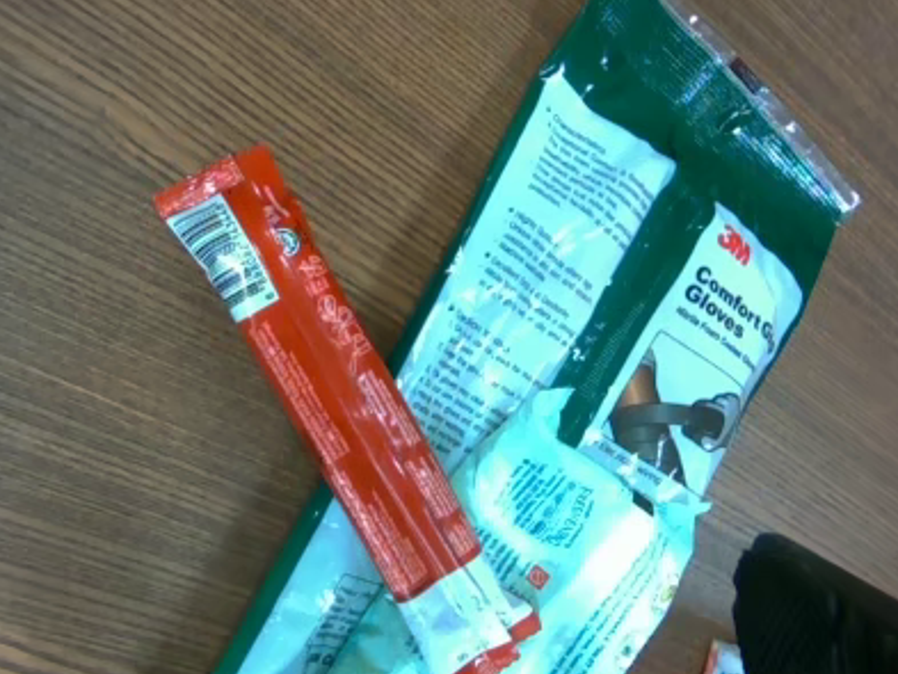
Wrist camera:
What's the forward offset of the red stick packet at (231, 213) from the fingertips along the tool axis in centimeters? Answer in a sentence.

Measured along the approach axis, the fingertips are short of the red stick packet at (231, 213) by 11 cm.

Figure out if the end effector must move up or down in its own image frame to point at the red stick packet at (231, 213). Answer in a sentence.

Going by the hand-eye camera, the hand must shift toward the red stick packet at (231, 213) up.

Tell me the sideways offset of the red stick packet at (231, 213) relative to the end effector. Use centimeters. Answer in a sentence.

The lateral offset of the red stick packet at (231, 213) from the gripper fingertips is 3 cm left.

